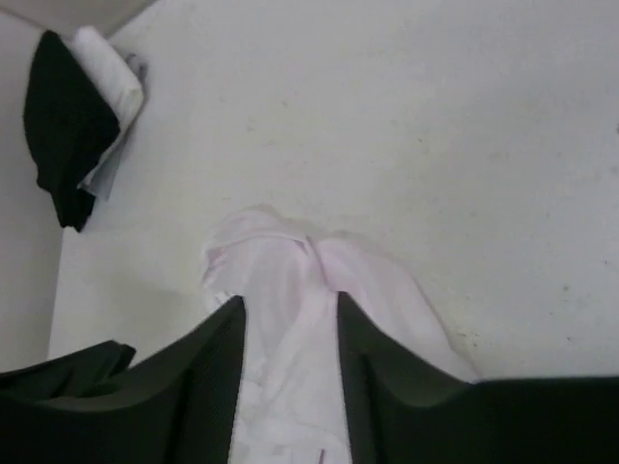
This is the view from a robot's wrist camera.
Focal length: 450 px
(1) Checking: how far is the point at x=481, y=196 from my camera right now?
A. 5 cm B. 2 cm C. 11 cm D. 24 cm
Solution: D. 24 cm
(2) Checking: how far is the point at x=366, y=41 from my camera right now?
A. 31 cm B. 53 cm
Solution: A. 31 cm
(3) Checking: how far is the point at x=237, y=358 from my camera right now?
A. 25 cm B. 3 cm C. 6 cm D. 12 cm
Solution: D. 12 cm
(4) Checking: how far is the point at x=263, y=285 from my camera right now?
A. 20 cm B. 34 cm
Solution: B. 34 cm
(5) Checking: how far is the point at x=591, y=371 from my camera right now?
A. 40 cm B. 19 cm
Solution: B. 19 cm
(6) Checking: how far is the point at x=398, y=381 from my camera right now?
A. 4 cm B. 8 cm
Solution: B. 8 cm
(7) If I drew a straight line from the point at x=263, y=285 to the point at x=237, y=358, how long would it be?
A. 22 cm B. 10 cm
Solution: A. 22 cm
